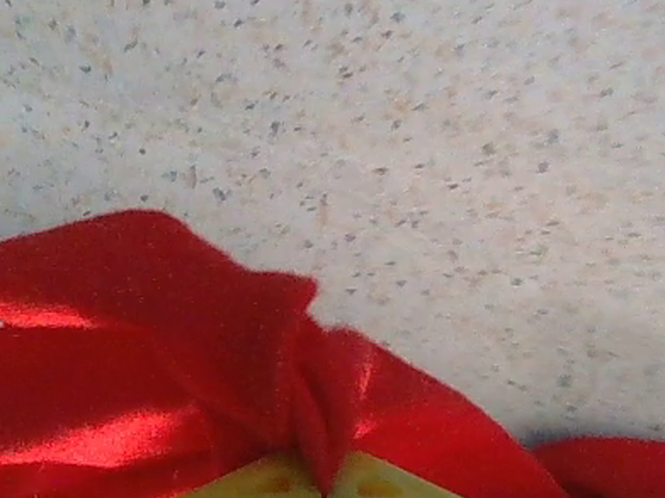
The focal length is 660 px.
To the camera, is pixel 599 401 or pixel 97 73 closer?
pixel 97 73

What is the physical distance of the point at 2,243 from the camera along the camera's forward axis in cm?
16.4

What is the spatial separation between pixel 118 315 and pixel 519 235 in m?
0.133

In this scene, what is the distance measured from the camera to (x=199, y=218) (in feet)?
0.610

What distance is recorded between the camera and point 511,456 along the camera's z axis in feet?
0.670

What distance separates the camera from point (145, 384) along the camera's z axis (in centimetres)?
16.1

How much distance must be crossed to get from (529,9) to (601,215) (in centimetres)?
7.6

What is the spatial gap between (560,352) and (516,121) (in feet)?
0.262

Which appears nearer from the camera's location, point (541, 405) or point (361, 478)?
point (361, 478)

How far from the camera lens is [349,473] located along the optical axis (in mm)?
82

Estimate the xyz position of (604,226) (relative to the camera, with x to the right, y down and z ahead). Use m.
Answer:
(0.096, -0.008, 0.236)

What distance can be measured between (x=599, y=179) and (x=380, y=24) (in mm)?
96

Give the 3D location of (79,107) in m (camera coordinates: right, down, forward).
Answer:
(-0.068, -0.038, 0.176)

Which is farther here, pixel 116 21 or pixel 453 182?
pixel 453 182

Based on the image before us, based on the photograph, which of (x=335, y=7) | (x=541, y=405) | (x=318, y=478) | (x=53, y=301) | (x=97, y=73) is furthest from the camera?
(x=541, y=405)

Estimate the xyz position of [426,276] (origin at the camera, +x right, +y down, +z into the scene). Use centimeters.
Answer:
(2.9, 0.9, 21.0)

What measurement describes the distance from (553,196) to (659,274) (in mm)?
54

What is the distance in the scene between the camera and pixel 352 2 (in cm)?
20.5

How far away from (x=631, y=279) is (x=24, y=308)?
199mm

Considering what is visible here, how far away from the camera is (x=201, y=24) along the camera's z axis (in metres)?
0.188

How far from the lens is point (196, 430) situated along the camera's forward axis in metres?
0.164

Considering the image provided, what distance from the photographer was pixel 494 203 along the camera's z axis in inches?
8.67

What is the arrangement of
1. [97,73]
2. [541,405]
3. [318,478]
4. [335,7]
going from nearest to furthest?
1. [318,478]
2. [97,73]
3. [335,7]
4. [541,405]
